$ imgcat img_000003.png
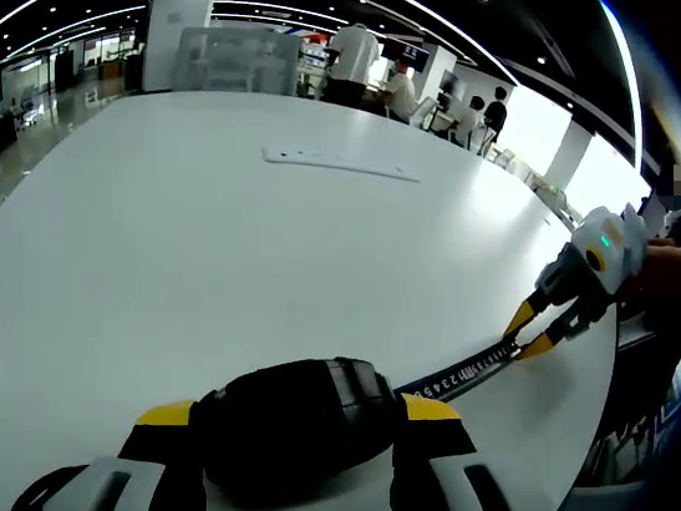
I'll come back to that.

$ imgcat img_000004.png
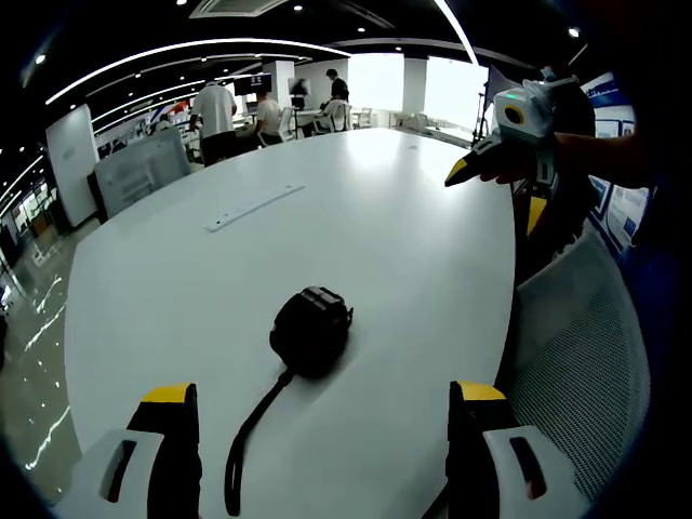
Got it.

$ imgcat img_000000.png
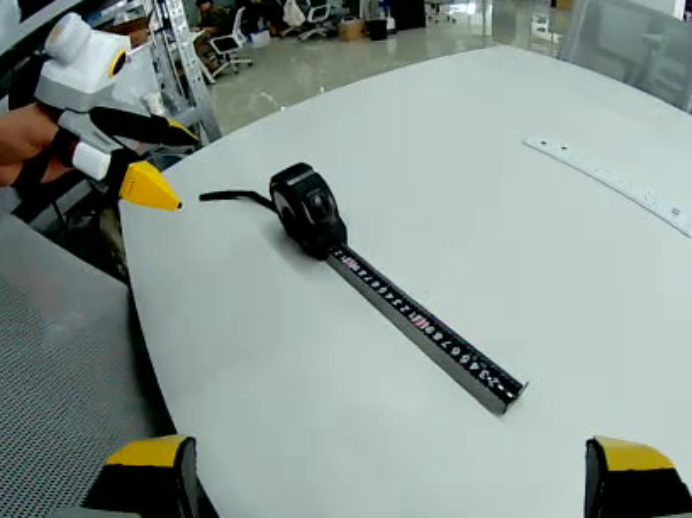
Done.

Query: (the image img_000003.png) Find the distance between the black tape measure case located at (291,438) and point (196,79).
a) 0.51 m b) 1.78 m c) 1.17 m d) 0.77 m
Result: c
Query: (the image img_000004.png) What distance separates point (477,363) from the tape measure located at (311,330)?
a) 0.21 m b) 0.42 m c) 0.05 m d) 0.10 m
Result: a
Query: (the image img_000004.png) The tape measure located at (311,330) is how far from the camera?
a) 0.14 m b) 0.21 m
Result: b
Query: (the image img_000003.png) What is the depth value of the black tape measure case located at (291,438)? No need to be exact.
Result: 0.06 m
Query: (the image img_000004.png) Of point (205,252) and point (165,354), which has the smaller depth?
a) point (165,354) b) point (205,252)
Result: a
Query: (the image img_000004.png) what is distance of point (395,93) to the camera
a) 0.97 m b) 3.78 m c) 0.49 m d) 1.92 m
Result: b
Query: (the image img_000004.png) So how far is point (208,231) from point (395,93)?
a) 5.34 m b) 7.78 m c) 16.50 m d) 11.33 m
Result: a
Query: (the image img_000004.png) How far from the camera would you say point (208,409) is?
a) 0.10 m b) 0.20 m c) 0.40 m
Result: b
